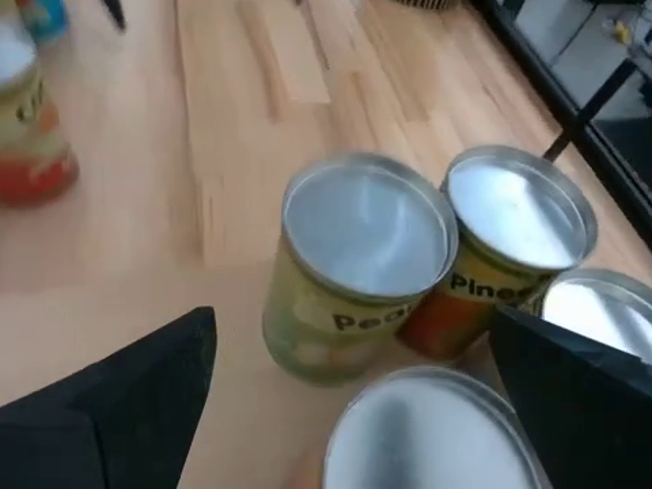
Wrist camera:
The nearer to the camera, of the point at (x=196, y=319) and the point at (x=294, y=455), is the point at (x=196, y=319).
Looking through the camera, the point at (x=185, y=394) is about 8.5 centimetres away.
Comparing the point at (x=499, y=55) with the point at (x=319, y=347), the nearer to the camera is the point at (x=319, y=347).
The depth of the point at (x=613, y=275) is 17.6 centimetres.
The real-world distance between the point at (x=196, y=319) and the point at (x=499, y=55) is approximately 56.1 centimetres.
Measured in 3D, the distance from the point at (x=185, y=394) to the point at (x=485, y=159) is 16.8 centimetres.
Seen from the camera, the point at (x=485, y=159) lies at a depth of 20.1 centimetres.
